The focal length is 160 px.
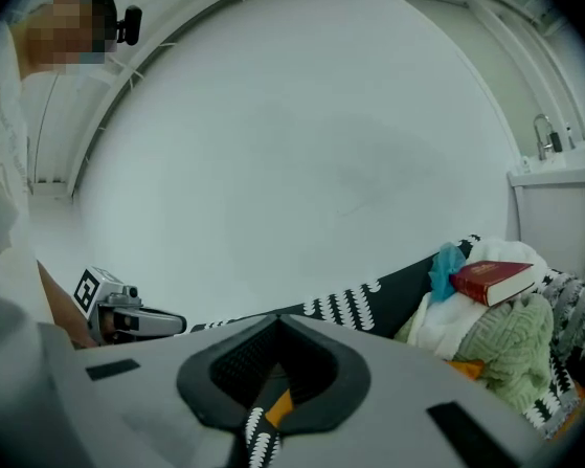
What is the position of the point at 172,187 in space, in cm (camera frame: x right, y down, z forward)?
(-64.6, -25.1, 69.8)

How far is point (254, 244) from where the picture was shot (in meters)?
0.651

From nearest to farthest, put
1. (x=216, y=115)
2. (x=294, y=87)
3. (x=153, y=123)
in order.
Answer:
1. (x=294, y=87)
2. (x=216, y=115)
3. (x=153, y=123)

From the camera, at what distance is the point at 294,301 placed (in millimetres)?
652

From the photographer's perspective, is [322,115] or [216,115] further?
[216,115]

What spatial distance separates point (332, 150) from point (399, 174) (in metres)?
0.273

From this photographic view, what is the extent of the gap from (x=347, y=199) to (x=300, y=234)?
0.728 feet

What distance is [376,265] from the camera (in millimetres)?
578

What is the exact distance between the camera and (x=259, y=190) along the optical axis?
62.1 cm

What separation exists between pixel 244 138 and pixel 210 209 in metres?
0.354

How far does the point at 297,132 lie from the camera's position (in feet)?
1.863

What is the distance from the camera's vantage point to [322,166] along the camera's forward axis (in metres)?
0.572

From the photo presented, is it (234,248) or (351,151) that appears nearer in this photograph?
(351,151)

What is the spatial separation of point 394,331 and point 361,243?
0.355 m

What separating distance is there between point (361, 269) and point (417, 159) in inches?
19.24

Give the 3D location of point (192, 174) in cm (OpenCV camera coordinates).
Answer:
(-49.4, -29.8, 66.6)

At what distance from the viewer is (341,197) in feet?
1.883

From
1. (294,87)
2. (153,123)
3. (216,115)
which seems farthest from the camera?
(153,123)

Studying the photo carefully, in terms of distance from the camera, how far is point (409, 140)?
499mm

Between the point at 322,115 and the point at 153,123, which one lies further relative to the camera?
the point at 153,123

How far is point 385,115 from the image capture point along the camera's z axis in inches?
19.74

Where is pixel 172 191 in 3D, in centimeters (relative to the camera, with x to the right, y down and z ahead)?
(-64.5, -23.3, 69.9)

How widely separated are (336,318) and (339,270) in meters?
0.185
